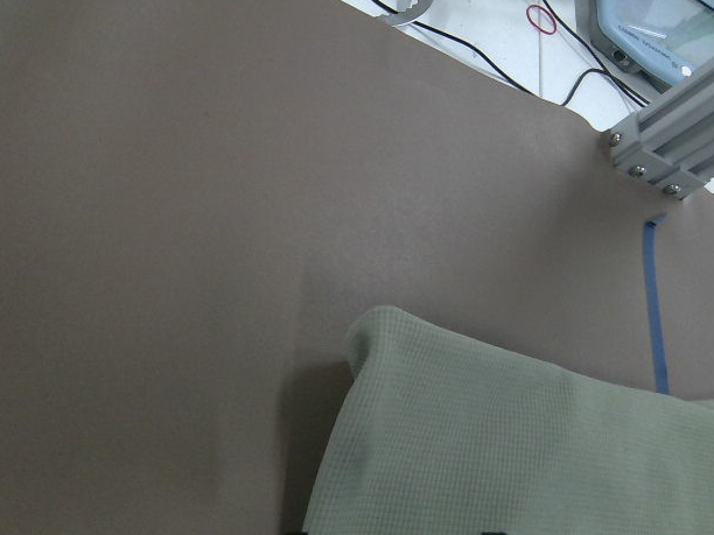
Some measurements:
Estimate the distance from the camera to the spot at [300, 19]. (Unit: meters) 0.299
What depth does the camera see the spot at [669, 286] at, in meters? 0.343
Along the viewing direction, how far away is the spot at [34, 204], in meters? 0.202
How far are the spot at [34, 204] and the spot at [11, 162] from each other, in meters? 0.019
Straight-line distance, the spot at [300, 19] to the spot at [669, 286], in meters? 0.276
Work out whether the spot at [200, 246] or the spot at [417, 296] is the more distant one. spot at [417, 296]
Find out if the spot at [149, 469] is farther than 0.1m from the camera Yes.
How far away from the viewer does the spot at [11, 162] sit, in meters? 0.204
